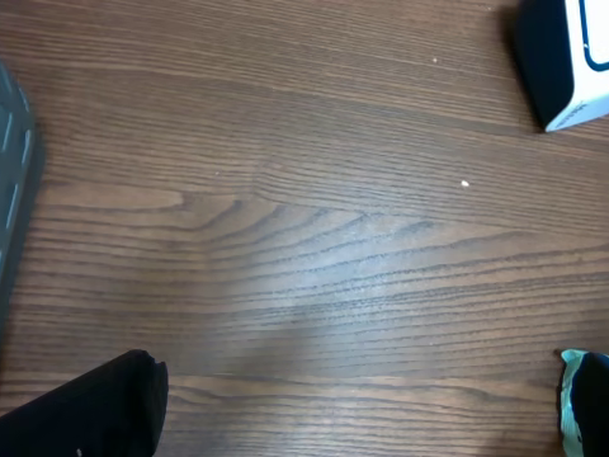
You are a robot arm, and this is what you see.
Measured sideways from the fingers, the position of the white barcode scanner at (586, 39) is 17.2 centimeters to the right.
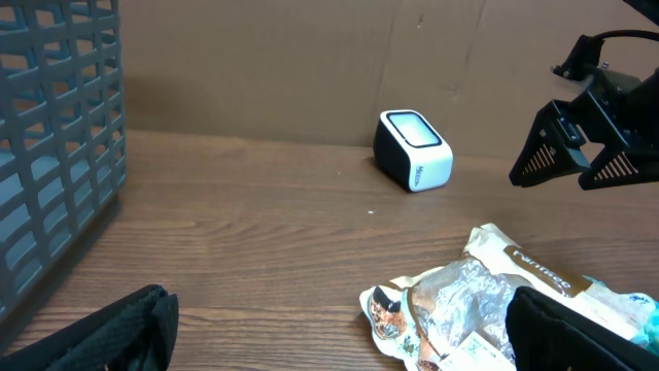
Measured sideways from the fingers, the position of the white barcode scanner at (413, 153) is 12.1 centimeters to the right.
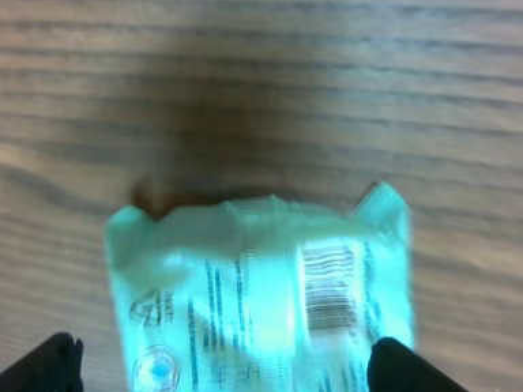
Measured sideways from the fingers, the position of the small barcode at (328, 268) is 2.4 centimeters to the right.
